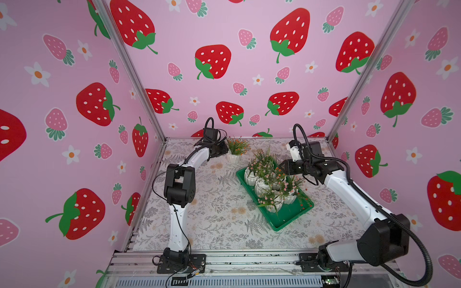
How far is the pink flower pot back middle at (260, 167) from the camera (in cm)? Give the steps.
Real size: about 22.3 cm
Opposite edges: (249, 184), (270, 150)
Apparent size = sqrt((270 - 249)^2 + (184 - 150)^2) = 40 px
Focal length: about 180 px
Depth = focal length * real size / apparent size = 180 * 22.3 / 40 = 100.3 cm
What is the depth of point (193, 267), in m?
0.739
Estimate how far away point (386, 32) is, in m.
0.769
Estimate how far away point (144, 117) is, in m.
1.047
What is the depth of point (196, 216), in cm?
88.8
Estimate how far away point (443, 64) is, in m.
0.573
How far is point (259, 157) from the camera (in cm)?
95.9
